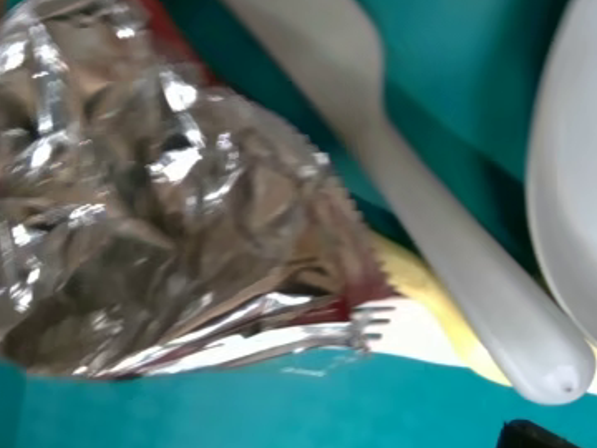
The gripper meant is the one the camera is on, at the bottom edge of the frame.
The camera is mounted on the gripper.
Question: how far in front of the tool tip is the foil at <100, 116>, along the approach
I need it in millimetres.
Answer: 39 mm

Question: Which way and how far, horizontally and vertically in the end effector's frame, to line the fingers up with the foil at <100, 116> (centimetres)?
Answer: 2.8 cm to the left, 4.8 cm up

